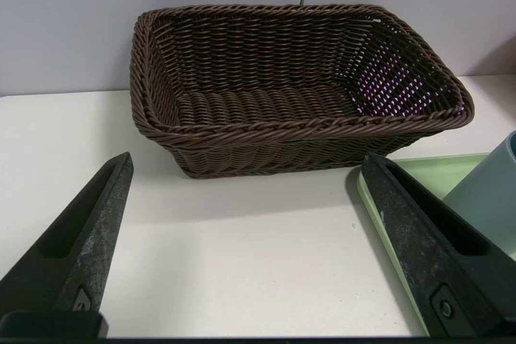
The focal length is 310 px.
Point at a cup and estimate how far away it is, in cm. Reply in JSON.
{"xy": [495, 201], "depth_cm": 23.4}
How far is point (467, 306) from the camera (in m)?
0.067
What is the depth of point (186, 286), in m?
0.256
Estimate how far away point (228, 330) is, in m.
0.237
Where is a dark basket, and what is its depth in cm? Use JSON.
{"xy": [299, 129], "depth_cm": 23.4}
